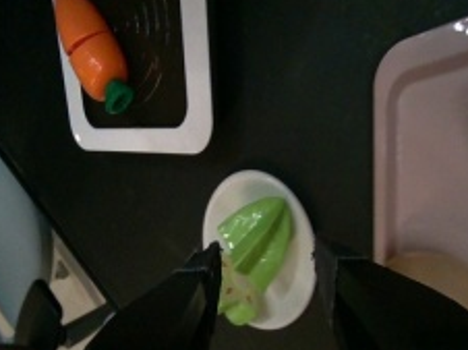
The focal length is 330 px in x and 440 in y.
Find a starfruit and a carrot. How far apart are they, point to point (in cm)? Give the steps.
Starfruit: at (251, 249), depth ≈ 22.0 cm
Carrot: at (85, 34), depth ≈ 22.1 cm
Difference in the image plane ≈ 15.8 cm
Depth difference = 22.1 − 22.0 = 0.1 cm
Straight-line distance = √(difference in the image plane² + depth difference²) = √(15.8² + 0.1²) = 15.8 cm
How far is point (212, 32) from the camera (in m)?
0.214
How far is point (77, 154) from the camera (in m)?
0.341
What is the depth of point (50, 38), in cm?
32.5
